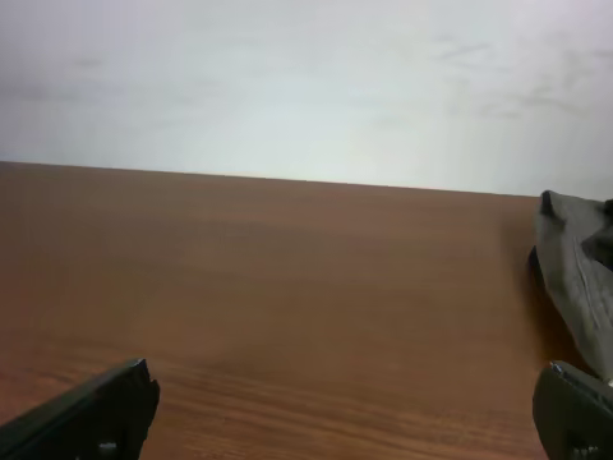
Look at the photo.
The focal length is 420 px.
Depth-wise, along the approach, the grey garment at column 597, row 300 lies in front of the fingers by 18.4 cm.
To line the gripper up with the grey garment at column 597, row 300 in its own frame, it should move 18.6 cm to the right and 10.4 cm down.
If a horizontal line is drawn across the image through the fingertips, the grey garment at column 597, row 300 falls above it.
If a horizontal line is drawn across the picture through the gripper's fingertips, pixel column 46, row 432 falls below it.
